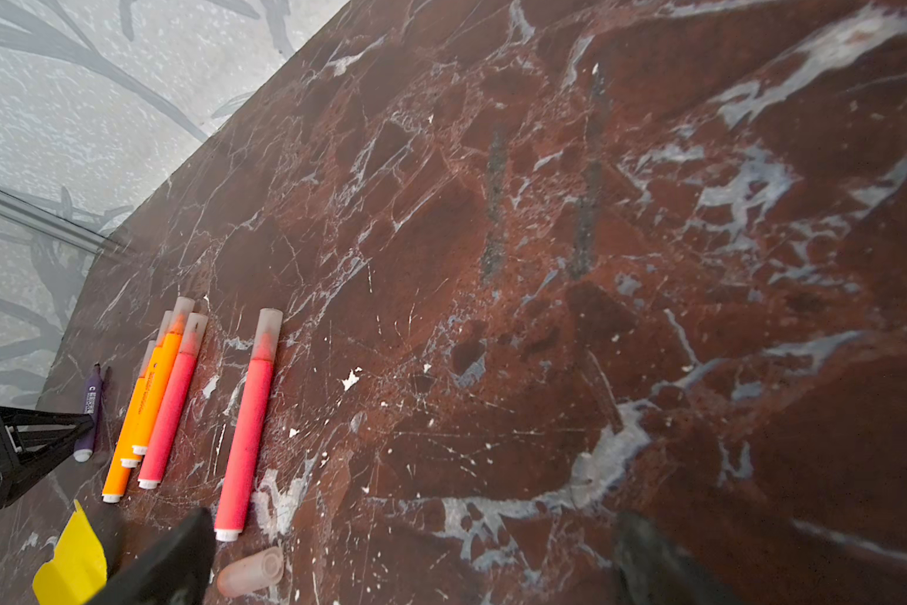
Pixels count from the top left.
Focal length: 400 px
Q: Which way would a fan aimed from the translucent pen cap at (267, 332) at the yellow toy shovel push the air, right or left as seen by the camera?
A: left
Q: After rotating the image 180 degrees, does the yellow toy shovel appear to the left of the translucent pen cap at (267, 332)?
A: no
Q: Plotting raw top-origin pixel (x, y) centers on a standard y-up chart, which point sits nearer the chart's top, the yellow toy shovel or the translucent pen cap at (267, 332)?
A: the yellow toy shovel
